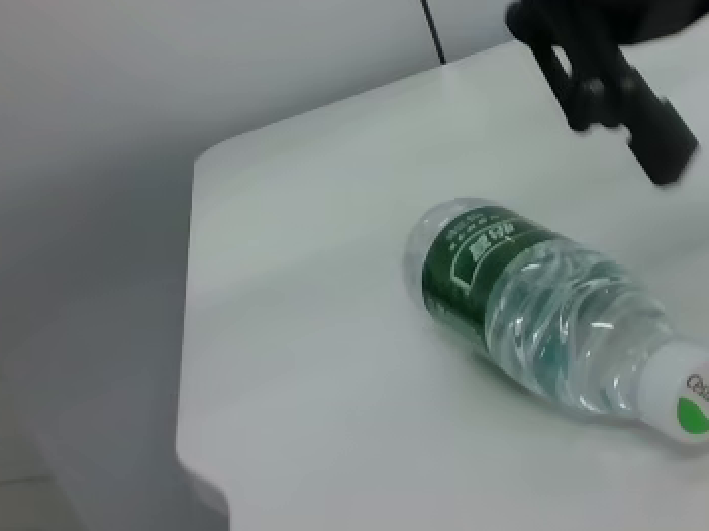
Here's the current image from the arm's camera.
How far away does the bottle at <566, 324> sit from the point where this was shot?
~17.4 in
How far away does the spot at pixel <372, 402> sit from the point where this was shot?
~20.8 in
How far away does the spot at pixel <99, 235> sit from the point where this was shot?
~36.7 in
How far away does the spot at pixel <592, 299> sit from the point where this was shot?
~17.3 in
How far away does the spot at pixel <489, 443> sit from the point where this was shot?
~18.7 in
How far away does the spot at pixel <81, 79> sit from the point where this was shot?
~34.5 in
